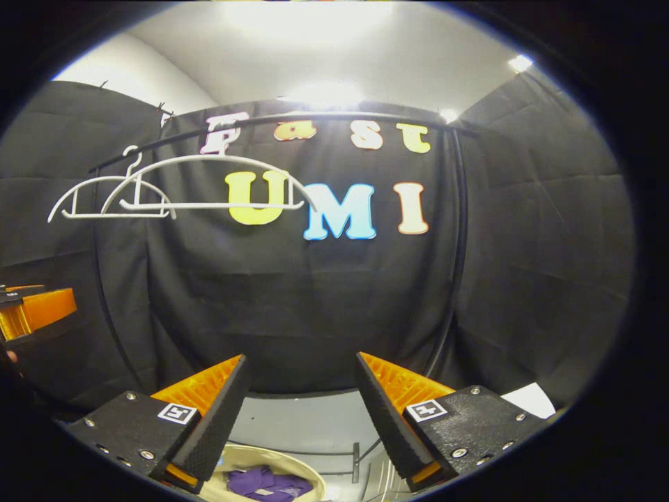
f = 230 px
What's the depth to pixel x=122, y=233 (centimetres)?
72.6 cm.
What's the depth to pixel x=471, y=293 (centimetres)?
82.6 cm.
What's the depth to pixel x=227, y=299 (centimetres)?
95.8 cm.
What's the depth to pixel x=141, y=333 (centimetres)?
78.4 cm.
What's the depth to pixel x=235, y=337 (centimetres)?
96.7 cm.
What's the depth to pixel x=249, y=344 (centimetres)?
97.9 cm.
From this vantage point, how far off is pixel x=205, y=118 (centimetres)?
94.1 cm.
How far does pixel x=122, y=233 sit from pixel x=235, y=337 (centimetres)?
85.7 cm.
